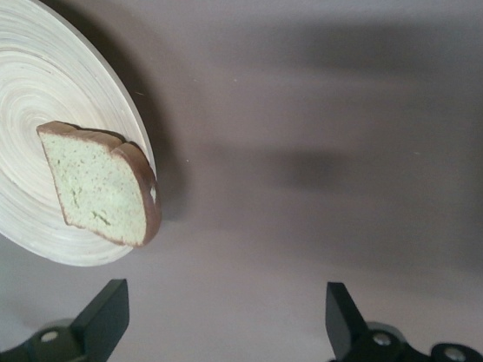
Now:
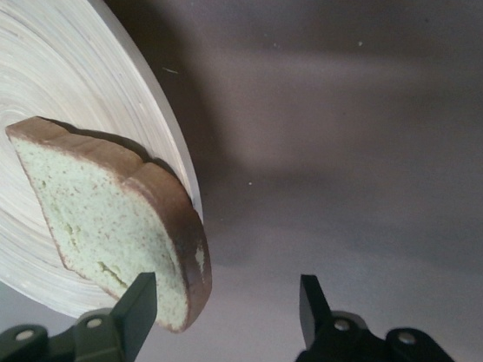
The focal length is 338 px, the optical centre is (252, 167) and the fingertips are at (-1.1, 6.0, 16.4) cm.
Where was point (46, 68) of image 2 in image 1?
[65, 91]
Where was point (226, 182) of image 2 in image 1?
[172, 160]
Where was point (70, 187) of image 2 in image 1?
[78, 160]
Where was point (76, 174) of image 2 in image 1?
[82, 151]
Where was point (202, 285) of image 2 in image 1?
[155, 212]
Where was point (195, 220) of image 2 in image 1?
[150, 172]
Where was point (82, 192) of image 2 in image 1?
[86, 162]
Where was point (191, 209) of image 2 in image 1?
[148, 166]
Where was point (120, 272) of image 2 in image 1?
[106, 214]
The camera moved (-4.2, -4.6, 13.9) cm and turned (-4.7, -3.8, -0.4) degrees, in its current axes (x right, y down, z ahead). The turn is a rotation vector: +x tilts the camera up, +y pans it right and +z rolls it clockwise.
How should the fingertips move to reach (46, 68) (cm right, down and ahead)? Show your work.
In image 1: (65, 91)
Lens distortion: small
Corrected for the turn = (65, 91) rotated by (4.7, 3.8, 0.4) degrees = (90, 63)
Parallax in x = 90 - 46 = 44 px
Pixels from centre = 90 - 252 = -162 px
Depth = (focal length * move right - pixels from centre * move ahead) / parallax = (338 * (-4.2) - (-162) * 13.9) / 44 = (-1419.6 - (-2251.8)) / 44 = 832.2 / 44 = 18.9 cm
Right of the camera ~ -11.7 cm
Down from the camera ~ -5.6 cm
Offset = (right, down, depth) - fingertips = (-11.7, -5.6, 18.9) - (-1.1, 6.0, 16.4) = (-10.6, -11.6, 2.5) cm
Between the fingers? no
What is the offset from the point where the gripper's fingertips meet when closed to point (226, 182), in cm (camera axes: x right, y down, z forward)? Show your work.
In image 1: (172, 160)
Lens distortion: small
Corrected for the turn = (172, 160) rotated by (4.7, 3.8, 0.4) degrees = (195, 132)
Parallax in y = 132 - 182 = -50 px
Pixels from centre = 132 - 167 = -35 px
Depth = (focal length * move down - pixels from centre * move ahead) / parallax = (338 * (-4.6) - (-35) * 13.9) / (-50) = (-1554.8 - (-486.5)) / (-50) = -1068.3 / (-50) = 21.4 cm
Right of the camera = (x - centre x) * depth / focal length = (226 - 252) * 21.4 / 338 = -1.6 cm
Down from the camera = (y - centre y) * depth / focal length = (182 - 167) * 21.4 / 338 = 0.9 cm
Offset = (right, down, depth) - fingertips = (-1.6, 0.9, 21.4) - (-1.1, 6.0, 16.4) = (-0.5, -5.1, 5.0) cm
Between the fingers? no
